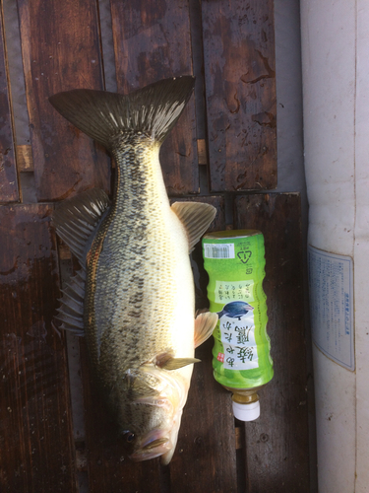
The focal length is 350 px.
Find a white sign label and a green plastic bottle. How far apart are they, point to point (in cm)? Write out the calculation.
White sign label: at (332, 305), depth ≈ 40.2 cm
Green plastic bottle: at (238, 315), depth ≈ 39.2 cm
Difference in the image plane ≈ 10.9 cm
Depth difference = 40.2 − 39.2 = 1.0 cm
Straight-line distance = √(difference in the image plane² + depth difference²) = √(10.9² + 1.0²) = 10.9 cm
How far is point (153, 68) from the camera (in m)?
0.430
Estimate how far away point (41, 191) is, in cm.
43.2
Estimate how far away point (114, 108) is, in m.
0.388
